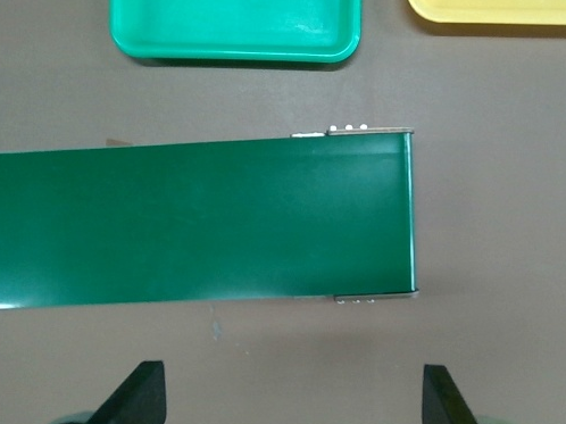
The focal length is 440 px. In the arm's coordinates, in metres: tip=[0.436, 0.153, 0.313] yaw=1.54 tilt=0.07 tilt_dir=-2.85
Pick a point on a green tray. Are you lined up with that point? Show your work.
Green tray: at (286, 216)
Where the gripper would land: (318, 265)
Error right in the picture ≈ -0.028 m
Error up in the picture ≈ 0.045 m
Picture right, in the arm's axes = (cos(yaw), sin(yaw)) = (cos(1.54), sin(1.54)) = (0.031, 1.000)
Picture up, in the arm's axes = (-sin(yaw), cos(yaw)) = (-1.000, 0.031)
Move = error right × picture right + error up × picture up = -0.028 × (0.031, 1.000) + 0.045 × (-1.000, 0.031) = (-0.046, -0.027) m
Goal = tip + move = (0.436, 0.153) + (-0.046, -0.027) = (0.390, 0.126) m
Length of the move = √((-0.046)² + (-0.027)²) = 0.053 m
Lined up (within 0.02 m)? 0.053 ≥ 0.02, so no
